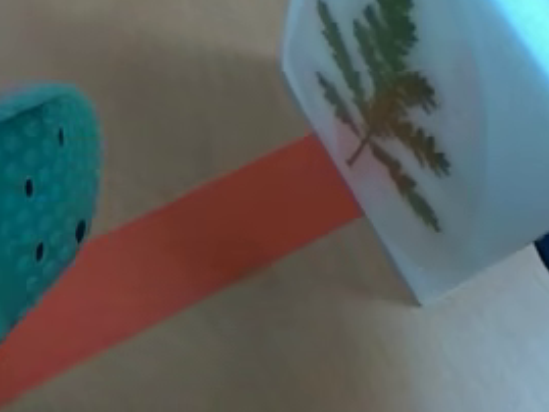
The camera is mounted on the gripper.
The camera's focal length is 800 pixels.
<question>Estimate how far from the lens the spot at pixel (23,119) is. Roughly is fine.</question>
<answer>~12 centimetres.</answer>
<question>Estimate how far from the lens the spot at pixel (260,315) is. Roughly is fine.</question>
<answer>~16 centimetres.</answer>
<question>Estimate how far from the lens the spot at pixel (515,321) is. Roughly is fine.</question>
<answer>~16 centimetres.</answer>
